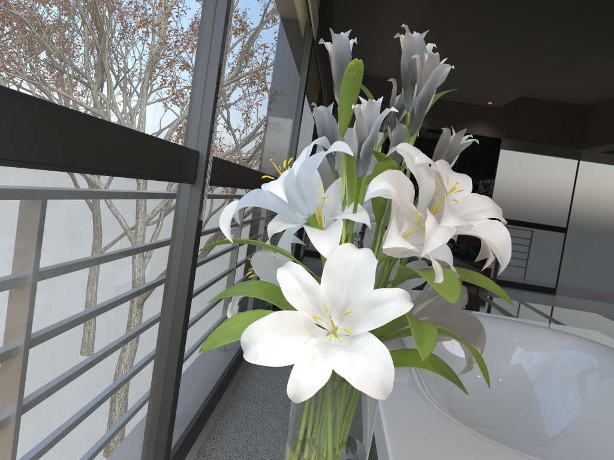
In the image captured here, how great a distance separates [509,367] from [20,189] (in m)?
3.19

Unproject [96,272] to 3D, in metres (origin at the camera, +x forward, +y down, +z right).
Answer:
(13.58, 1.22, -5.37)

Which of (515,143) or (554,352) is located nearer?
(554,352)

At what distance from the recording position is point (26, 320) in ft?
10.9

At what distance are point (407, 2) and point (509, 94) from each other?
104cm

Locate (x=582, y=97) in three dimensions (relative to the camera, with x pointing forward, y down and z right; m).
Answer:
(3.98, -0.95, 2.06)

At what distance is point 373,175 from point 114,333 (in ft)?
3.84

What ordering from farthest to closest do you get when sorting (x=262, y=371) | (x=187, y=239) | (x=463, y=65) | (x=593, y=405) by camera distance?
(x=463, y=65), (x=262, y=371), (x=593, y=405), (x=187, y=239)

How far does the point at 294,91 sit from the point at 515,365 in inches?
149

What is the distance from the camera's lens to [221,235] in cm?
759

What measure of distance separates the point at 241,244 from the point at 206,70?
4.14 ft

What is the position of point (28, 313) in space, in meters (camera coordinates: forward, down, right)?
(3.34, 0.56, -1.75)

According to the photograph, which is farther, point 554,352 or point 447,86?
point 447,86

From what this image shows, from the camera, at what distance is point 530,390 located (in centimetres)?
262

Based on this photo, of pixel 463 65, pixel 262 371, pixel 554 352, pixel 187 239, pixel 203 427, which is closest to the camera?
pixel 187 239

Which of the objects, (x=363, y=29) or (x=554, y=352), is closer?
(x=554, y=352)

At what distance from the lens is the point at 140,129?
8.99 m

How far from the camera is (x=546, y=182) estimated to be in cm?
403

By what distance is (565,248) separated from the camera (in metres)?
4.04

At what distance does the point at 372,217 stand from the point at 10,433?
114 inches

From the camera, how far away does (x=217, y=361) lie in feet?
11.2

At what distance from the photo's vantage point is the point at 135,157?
104cm

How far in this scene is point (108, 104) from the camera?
881cm
